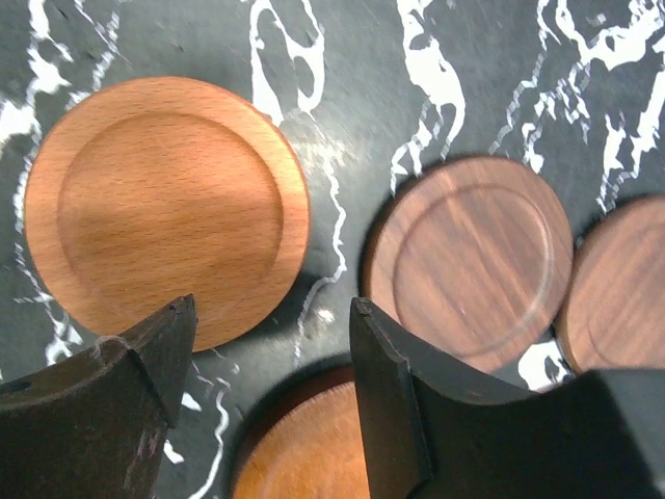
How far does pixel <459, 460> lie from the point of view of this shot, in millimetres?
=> It's about 58 millimetres away.
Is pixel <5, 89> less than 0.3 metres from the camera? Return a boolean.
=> true
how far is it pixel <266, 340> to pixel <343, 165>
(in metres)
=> It's about 0.070 metres.
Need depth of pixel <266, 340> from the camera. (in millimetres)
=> Roughly 167 millimetres.
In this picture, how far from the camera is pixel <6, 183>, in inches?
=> About 5.1 inches.
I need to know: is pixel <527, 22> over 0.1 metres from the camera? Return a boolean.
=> true
